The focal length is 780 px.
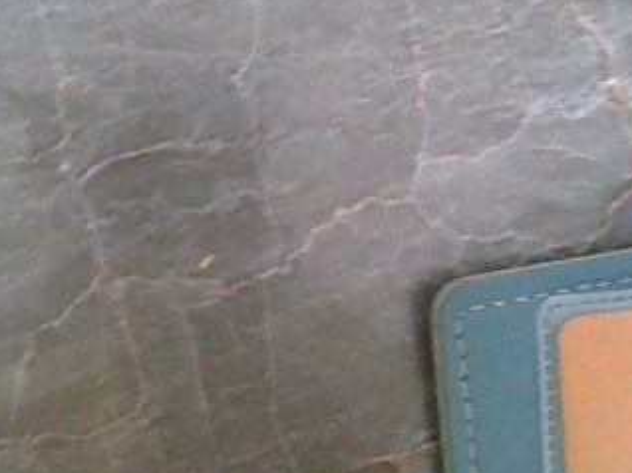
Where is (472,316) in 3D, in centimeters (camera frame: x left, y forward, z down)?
(-2.1, 10.7, 1.1)

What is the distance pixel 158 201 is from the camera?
9.7 centimetres

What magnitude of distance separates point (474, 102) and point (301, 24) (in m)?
0.025

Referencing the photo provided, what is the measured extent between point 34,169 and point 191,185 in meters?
0.019

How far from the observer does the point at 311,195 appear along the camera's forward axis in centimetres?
10.1

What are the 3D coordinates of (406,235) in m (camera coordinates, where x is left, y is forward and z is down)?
(-0.012, 0.104, 0.000)

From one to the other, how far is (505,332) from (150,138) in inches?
2.14

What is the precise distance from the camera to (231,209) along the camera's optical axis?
0.099 m

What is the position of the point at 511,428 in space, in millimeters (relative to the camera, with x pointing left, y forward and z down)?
(-27, 110, 27)

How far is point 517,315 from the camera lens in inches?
4.26

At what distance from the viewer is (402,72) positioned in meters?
0.102

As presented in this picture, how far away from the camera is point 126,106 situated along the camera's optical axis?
0.312ft

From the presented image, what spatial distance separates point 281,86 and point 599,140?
44mm

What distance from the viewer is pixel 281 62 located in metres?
0.098

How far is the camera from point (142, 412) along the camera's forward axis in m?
0.099

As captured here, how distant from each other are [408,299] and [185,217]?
0.103ft

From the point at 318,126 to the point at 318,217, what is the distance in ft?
0.038

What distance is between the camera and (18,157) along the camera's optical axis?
0.093 m
